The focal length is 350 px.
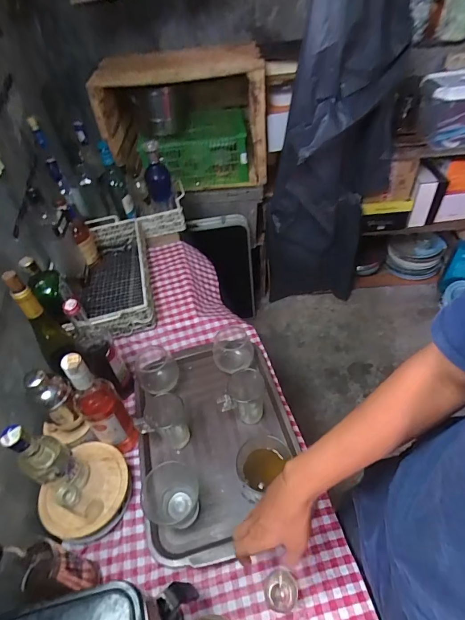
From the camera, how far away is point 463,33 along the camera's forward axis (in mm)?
1323

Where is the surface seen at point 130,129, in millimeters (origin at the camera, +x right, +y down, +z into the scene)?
(-368, -651, 1275)

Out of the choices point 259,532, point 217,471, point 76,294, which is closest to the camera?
point 259,532

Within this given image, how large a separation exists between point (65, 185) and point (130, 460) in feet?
2.57

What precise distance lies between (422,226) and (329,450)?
149.9cm

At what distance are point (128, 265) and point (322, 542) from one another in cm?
82.1

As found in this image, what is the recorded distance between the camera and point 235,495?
64.0 cm

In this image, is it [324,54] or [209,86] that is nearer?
[324,54]

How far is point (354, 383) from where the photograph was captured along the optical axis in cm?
152.2

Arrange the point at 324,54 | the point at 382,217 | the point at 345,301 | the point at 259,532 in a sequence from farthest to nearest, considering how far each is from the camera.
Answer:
the point at 345,301 → the point at 382,217 → the point at 324,54 → the point at 259,532

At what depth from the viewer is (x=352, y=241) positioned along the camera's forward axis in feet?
5.41

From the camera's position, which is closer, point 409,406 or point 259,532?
point 409,406

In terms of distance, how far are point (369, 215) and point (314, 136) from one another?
1.747 ft

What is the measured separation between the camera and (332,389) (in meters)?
1.52

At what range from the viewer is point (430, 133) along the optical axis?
1.33 meters

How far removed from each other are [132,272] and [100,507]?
607 mm

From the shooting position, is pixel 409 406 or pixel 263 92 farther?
pixel 263 92

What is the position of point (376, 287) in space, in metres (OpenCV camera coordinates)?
(0.757, -0.119, 1.861)

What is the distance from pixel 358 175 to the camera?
137.3 centimetres

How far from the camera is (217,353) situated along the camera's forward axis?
32.64 inches

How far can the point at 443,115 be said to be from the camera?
127.8 cm

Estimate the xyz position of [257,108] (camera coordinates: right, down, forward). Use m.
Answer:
(0.084, -0.675, 1.180)

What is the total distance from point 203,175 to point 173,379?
0.90m
